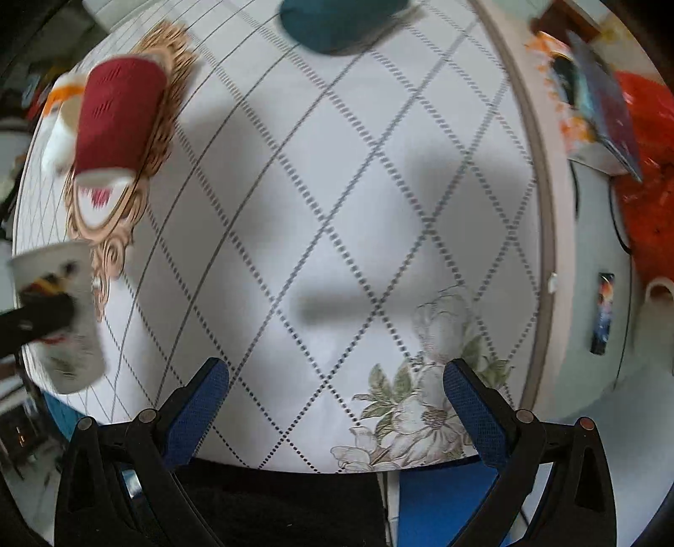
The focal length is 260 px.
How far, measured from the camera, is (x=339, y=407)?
0.169 metres

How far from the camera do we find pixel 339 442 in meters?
0.172

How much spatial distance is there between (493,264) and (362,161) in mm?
112

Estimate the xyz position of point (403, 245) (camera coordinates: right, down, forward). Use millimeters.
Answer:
(41, -26, 157)

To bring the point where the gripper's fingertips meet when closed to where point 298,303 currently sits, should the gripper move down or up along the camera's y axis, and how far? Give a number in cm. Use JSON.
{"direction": "up", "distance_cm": 2.6}

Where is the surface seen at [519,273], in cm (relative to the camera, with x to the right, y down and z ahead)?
(13.1, -1.0, 15.4)

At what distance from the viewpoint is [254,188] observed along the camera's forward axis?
0.160 meters

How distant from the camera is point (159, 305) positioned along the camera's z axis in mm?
170

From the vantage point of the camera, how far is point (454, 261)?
15.5 centimetres

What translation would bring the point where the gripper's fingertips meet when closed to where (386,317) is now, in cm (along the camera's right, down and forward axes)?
(2.9, -1.8, 3.1)

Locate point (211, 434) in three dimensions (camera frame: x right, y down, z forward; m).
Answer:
(-0.110, 0.127, 0.178)

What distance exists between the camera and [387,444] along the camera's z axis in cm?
16.9

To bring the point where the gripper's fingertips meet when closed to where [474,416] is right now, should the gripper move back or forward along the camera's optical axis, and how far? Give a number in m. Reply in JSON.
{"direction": "back", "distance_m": 0.052}

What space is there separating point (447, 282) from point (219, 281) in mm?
153

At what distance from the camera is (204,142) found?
0.525 ft

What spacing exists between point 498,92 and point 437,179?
11.8 cm

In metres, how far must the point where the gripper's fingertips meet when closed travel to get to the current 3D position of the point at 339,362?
0.038

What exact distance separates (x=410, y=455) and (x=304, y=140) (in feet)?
0.812

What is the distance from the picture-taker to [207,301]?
0.168m

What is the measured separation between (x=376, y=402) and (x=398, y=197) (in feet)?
0.457

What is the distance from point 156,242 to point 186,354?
93 mm

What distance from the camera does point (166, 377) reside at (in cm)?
17.6
